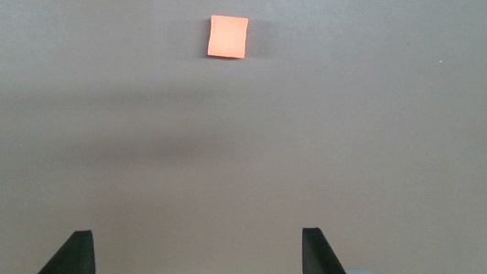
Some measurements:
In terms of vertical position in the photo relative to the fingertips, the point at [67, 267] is further down.
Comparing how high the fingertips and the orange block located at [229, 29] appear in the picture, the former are lower.
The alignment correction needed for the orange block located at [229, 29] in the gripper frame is 3cm right and 13cm up.
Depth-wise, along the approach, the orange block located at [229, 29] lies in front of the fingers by 42cm.
